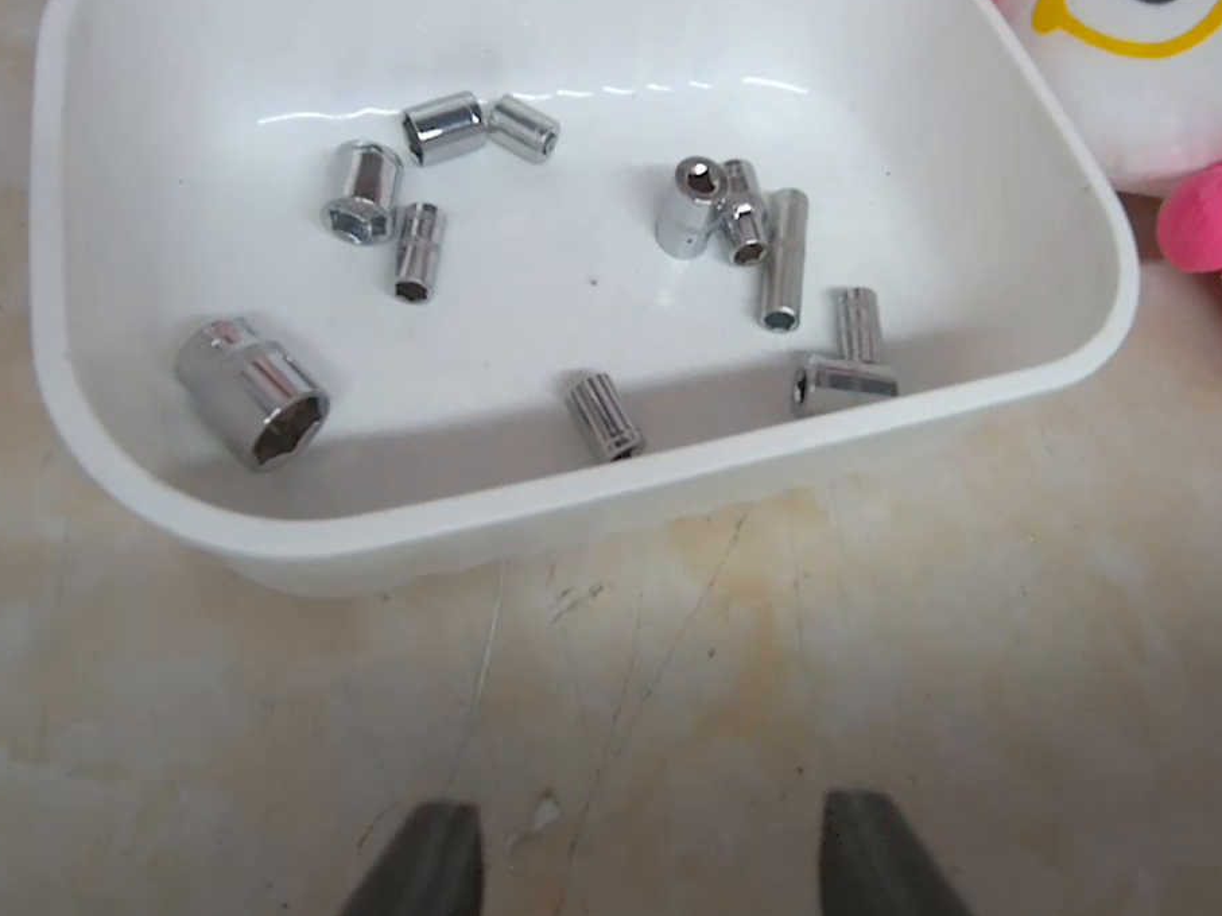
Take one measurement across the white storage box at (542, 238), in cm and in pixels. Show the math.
Physical size ~ 24.7 cm
Opposite edges: (28, 244), (1130, 232)
Apparent size = sqrt((1130 - 28)**2 + (244 - 232)**2) = 1102 px
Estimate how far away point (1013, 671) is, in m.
0.238
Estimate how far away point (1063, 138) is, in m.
0.247
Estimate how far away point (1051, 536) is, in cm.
26.1
